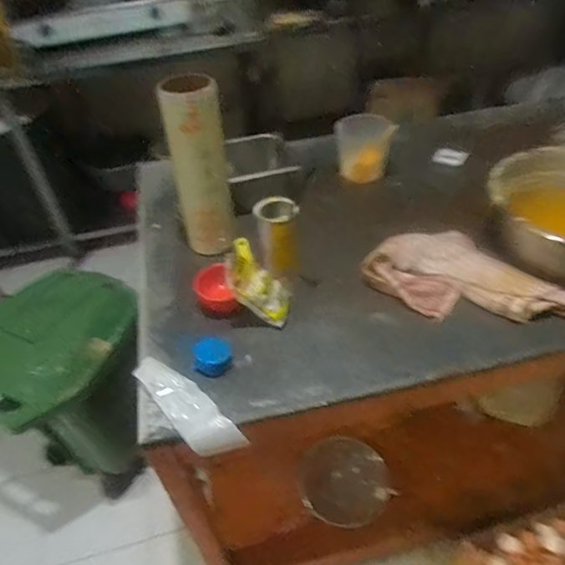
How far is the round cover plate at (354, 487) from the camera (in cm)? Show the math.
Opposite edges: (300, 493), (398, 493)
Real size ≈ 25.8 cm
Apparent size = 398 - 300 = 98 px
Focal length ≈ 480 px
Distance from the camera = focal length × real size / apparent size = 480 × 25.8 / 98 = 126.4 cm
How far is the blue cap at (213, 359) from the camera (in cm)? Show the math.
Opposite edges: (213, 336), (213, 378)
Real size ≈ 6.4 cm
Apparent size = 378 - 336 = 42 px
Distance from the camera = focal length × real size / apparent size = 480 × 6.4 / 42 = 73.1 cm
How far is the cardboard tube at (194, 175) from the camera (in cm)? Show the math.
Opposite edges: (182, 74), (219, 255)
Real size ≈ 32.6 cm
Apparent size = √((219 - 182)² + (255 - 74)²) = 185 px
Distance from the camera = focal length × real size / apparent size = 480 × 32.6 / 185 = 84.6 cm
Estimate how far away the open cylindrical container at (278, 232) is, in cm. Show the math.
Opposite edges: (275, 196), (275, 276)
Real size ≈ 13.8 cm
Apparent size = 276 - 196 = 80 px
Distance from the camera = focal length × real size / apparent size = 480 × 13.8 / 80 = 82.8 cm
